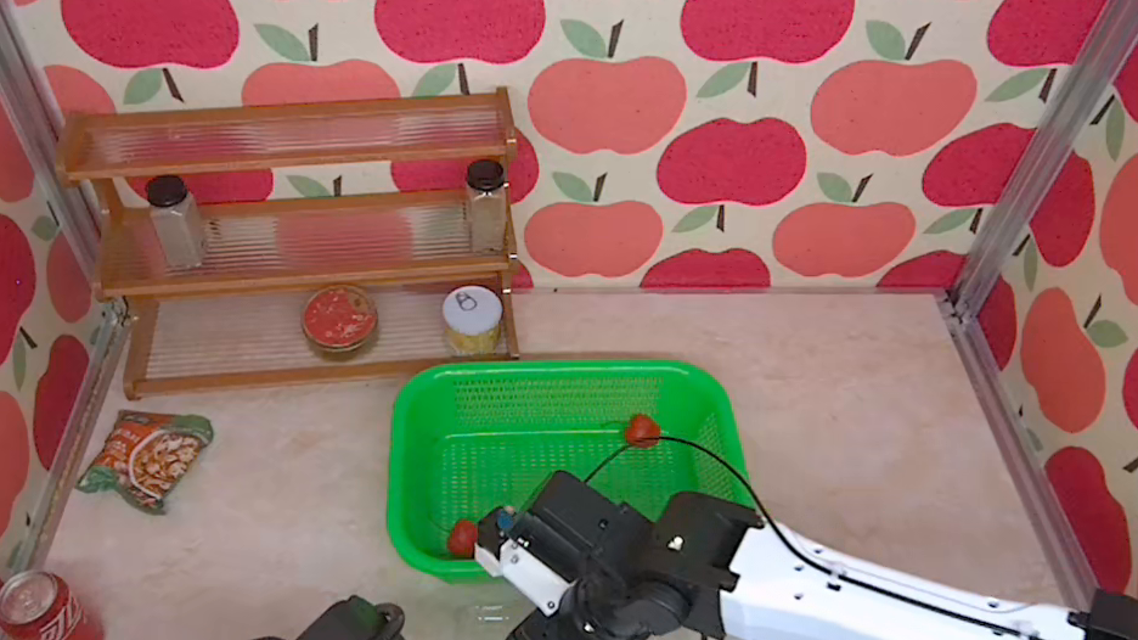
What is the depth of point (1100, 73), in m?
0.980
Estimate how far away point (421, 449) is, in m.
1.033
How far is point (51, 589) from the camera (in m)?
0.830
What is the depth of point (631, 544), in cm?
60.6
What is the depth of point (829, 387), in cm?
113.3
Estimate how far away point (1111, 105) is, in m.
0.987
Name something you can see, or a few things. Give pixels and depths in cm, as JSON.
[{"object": "red soda can", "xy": [39, 611], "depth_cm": 81.9}, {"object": "wooden shelf rack", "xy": [244, 245], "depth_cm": 116.8}, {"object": "spice jar on shelf", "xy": [486, 192], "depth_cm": 100.2}, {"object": "left spice jar", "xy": [170, 200], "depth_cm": 98.6}, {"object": "red gold round tin", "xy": [339, 321], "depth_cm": 113.8}, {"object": "soup mix packet", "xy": [147, 458], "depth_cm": 104.0}]
